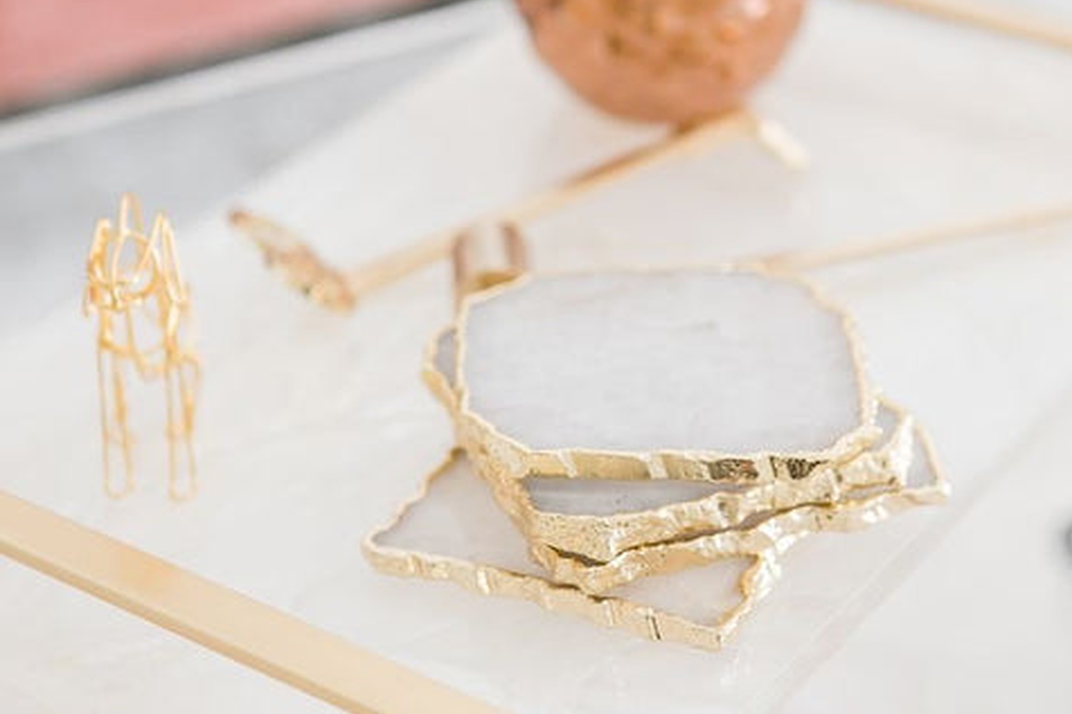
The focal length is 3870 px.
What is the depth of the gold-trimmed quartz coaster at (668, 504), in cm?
93.9
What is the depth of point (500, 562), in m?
0.942
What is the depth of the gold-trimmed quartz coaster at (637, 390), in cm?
96.8
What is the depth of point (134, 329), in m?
0.984
